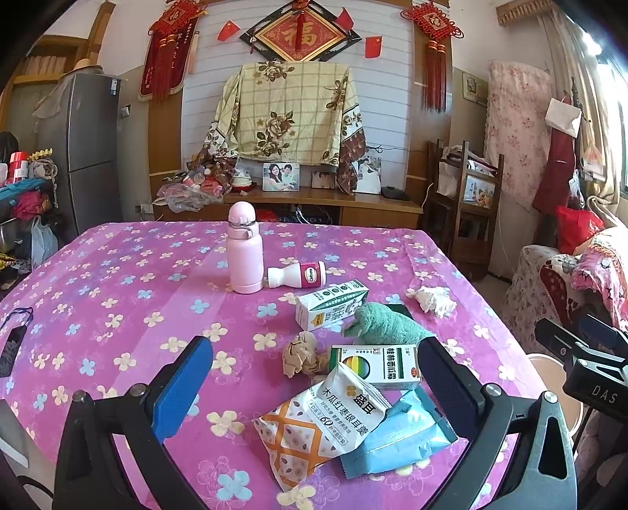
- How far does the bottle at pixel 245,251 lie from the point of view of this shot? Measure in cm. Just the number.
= 40.1
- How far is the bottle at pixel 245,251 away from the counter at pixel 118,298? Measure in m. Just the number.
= 0.310
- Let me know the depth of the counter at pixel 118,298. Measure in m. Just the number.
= 0.382
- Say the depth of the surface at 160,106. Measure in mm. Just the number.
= 1277
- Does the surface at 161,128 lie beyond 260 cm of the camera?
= no
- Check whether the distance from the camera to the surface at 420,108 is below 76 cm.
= no
